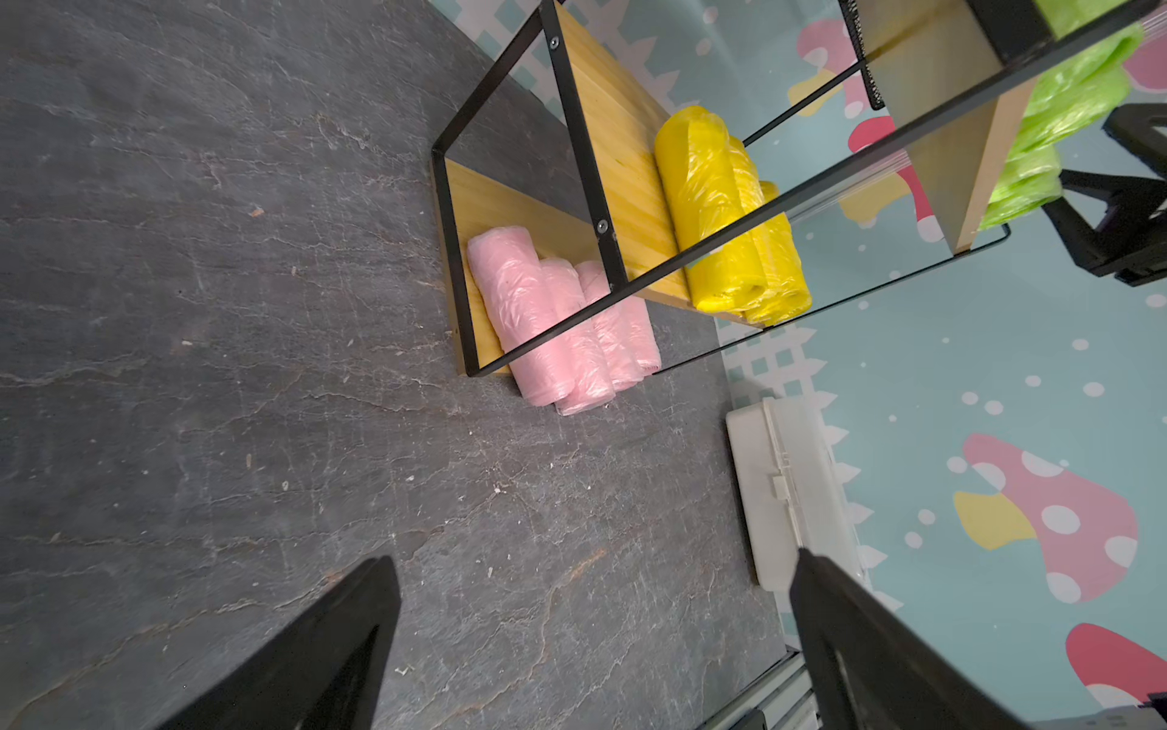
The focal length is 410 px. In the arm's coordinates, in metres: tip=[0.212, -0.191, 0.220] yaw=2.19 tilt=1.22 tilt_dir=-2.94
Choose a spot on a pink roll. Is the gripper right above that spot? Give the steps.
Pink roll: pixel (500, 252)
Going straight down, the gripper lands at: (298, 610)
Gap right in the image: about 0.052 m
Gap up in the image: about 0.240 m
Image right, in the arm's axes = (cos(yaw), sin(yaw)) = (cos(2.19), sin(2.19)) = (-0.580, 0.814)
Image up, in the arm's axes = (-sin(yaw), cos(yaw)) = (-0.814, -0.580)
Move = gap right * image right + gap up * image up = 0.052 * (-0.580, 0.814) + 0.240 * (-0.814, -0.580) = (-0.226, -0.097) m
New position = tip + move = (0.212, -0.191) + (-0.226, -0.097) = (-0.014, -0.288) m
Length of the move = sqrt((-0.226)^2 + (-0.097)^2) = 0.246 m
Lined up (within 0.02 m)? 0.246 >= 0.02, so no
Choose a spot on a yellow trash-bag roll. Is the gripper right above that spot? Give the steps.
Yellow trash-bag roll: pixel (727, 280)
Going straight down, the gripper lands at: (298, 610)
Gap right in the image: about 0.135 m
Gap up in the image: about 0.175 m
Image right, in the arm's axes = (cos(yaw), sin(yaw)) = (cos(2.19), sin(2.19)) = (-0.580, 0.814)
Image up, in the arm's axes = (-sin(yaw), cos(yaw)) = (-0.814, -0.580)
Move = gap right * image right + gap up * image up = 0.135 * (-0.580, 0.814) + 0.175 * (-0.814, -0.580) = (-0.221, 0.008) m
New position = tip + move = (0.212, -0.191) + (-0.221, 0.008) = (-0.009, -0.183) m
Length of the move = sqrt((-0.221)^2 + 0.008^2) = 0.221 m
Lined up (within 0.02 m)? 0.221 >= 0.02, so no
